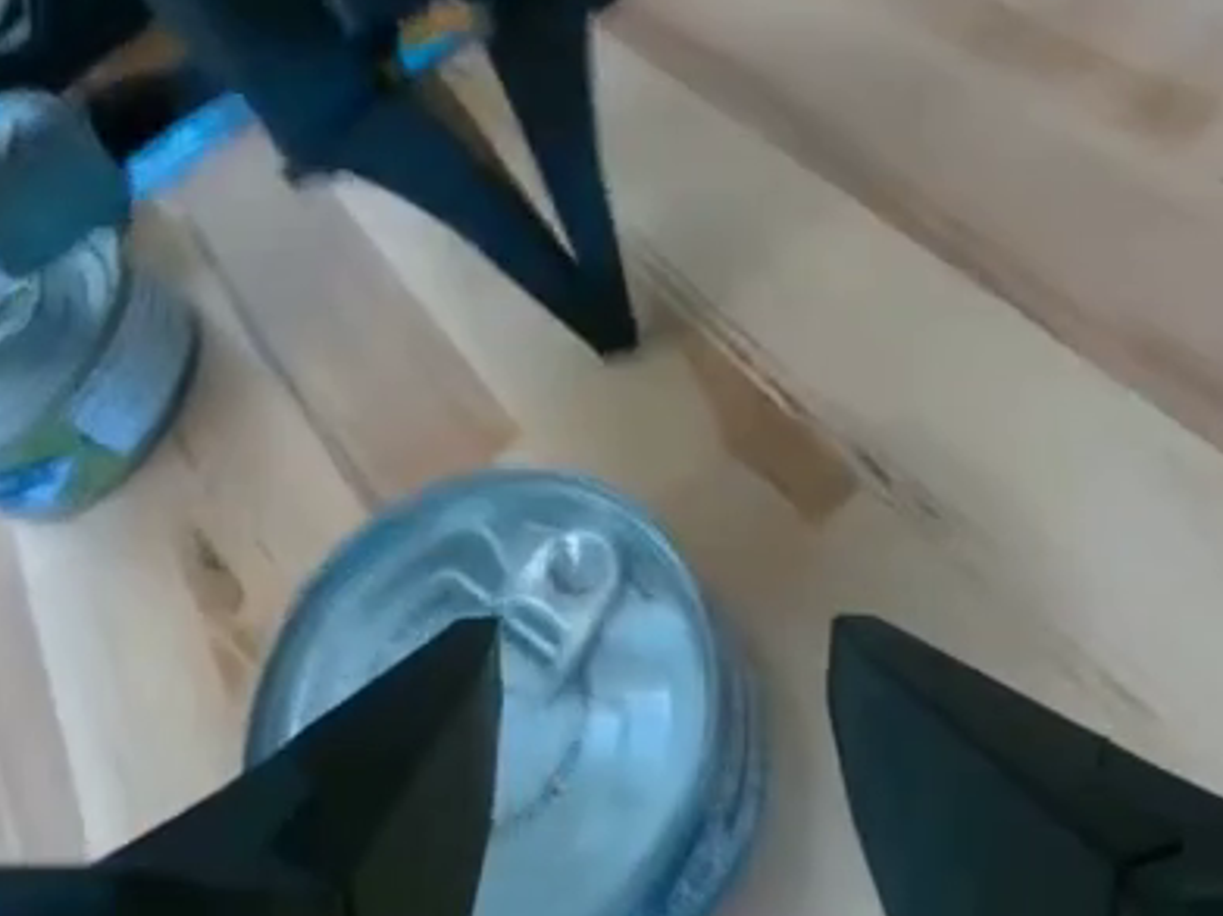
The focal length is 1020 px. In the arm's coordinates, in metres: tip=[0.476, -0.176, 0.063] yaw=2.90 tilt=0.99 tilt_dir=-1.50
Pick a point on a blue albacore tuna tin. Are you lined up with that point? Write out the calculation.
Blue albacore tuna tin: pixel (630, 761)
Where the gripper would land if lowered vertically: (832, 821)
Error right in the picture: about -0.022 m
Error up in the picture: about 0.004 m
Picture right, in the arm's axes = (cos(yaw), sin(yaw)) = (cos(2.90), sin(2.90)) = (-0.971, 0.239)
Picture up, in the arm's axes = (-sin(yaw), cos(yaw)) = (-0.239, -0.971)
Move = error right * picture right + error up * picture up = -0.022 * (-0.971, 0.239) + 0.004 * (-0.239, -0.971) = (0.020, -0.009) m
New position = tip + move = (0.476, -0.176) + (0.020, -0.009) = (0.496, -0.185) m
Distance to move = sqrt(0.020^2 + (-0.009)^2) = 0.022 m
Lined up (within 0.02 m)? 0.022 >= 0.02, so no
